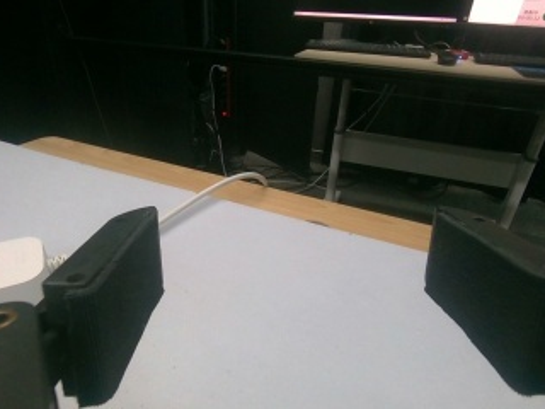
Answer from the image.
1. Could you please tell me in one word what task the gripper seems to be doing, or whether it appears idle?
Idle
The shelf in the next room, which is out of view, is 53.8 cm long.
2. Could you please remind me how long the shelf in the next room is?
The shelf in the next room is 53.8 cm long.
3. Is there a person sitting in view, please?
No, nobody is visible.
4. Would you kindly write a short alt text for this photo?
Open black gripper jaws over a pale tabletop with a wooden edge, with a computer desk in the dark background.
5. I'd like the distance from the camera to pixel (33, 36). Report lengths in centimeters. Tell me briefly.
I'd say 122 centimetres.
6. For my depth test, please say which of pixel (220, 162) and the keyboard at (370, 46) is the farther object. Tell me briefly.
The more distant is pixel (220, 162).
